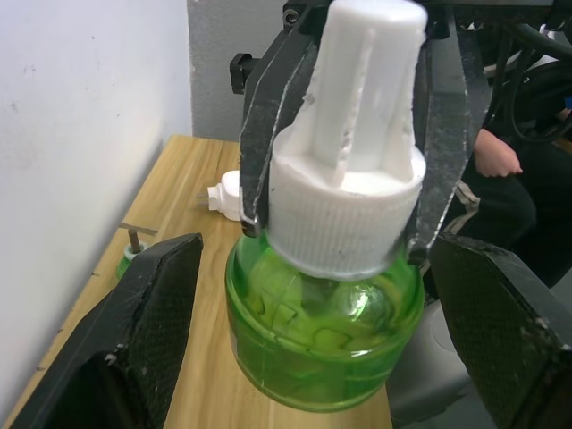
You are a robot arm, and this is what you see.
Operator: Depth to the white heater at pixel (x=223, y=195), please. No need to be exact. Tell me briefly.
Robot: About 39 cm.
Operator: Judging from the image, how far is point (x=127, y=223) from the white heater at pixel (x=223, y=195)? No need to be exact. Tell me briefly.
Robot: roughly 12 cm
Operator: Does the camera see point (x=486, y=266) at a greater distance than point (x=236, y=391)?
Robot: no
Operator: How far does the camera sit from point (x=206, y=13)? No need to be exact. Answer in a sentence.
Robot: I'd say 65 cm.
Operator: So how far is point (x=486, y=266) from point (x=352, y=239)? No need to be exact. Answer in a sentence.
Robot: My estimate is 3 cm.
